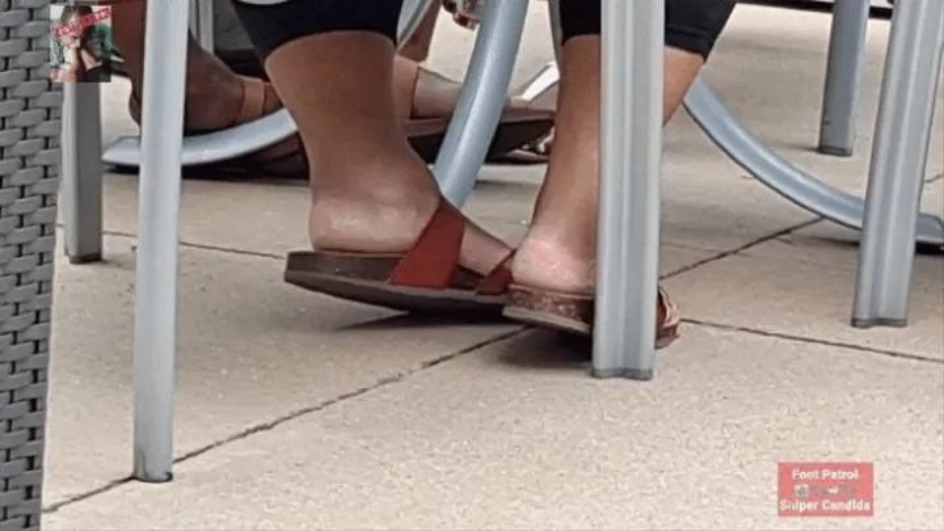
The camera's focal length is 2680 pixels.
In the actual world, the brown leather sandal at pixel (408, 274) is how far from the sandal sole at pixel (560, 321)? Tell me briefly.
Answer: About 0.6 feet.
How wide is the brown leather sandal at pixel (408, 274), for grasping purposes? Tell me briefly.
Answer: My estimate is 0.3 feet.
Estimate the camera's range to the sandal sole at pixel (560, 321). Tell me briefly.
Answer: It's about 7.5 feet away.
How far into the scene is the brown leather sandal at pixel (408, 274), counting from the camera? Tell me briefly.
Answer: It's roughly 7.9 feet from the lens.
